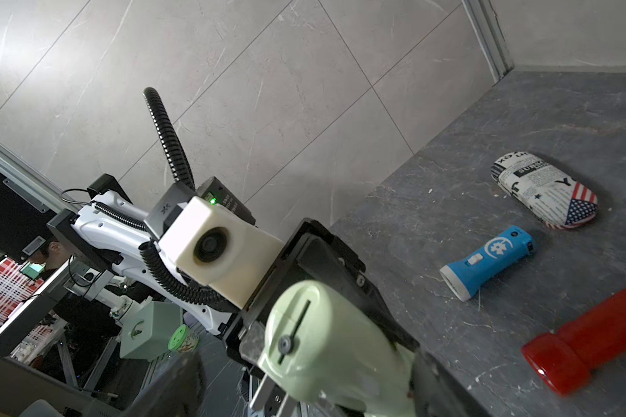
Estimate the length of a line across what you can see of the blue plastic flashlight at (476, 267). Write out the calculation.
True span ≈ 11.6 cm
Endpoints: (450, 287), (525, 232)
Apparent span = √((525 - 450)² + (287 - 232)²) = 93 px
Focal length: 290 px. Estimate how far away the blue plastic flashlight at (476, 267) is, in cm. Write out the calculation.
Distance = focal length · true span / apparent span = 290 · 11.6 / 93 = 36.2 cm
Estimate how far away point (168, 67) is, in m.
0.62
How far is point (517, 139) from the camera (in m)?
0.52
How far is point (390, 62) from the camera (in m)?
0.70
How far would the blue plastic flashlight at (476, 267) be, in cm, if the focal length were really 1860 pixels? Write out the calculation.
Distance = focal length · true span / apparent span = 1860 · 11.6 / 93 = 232.0 cm
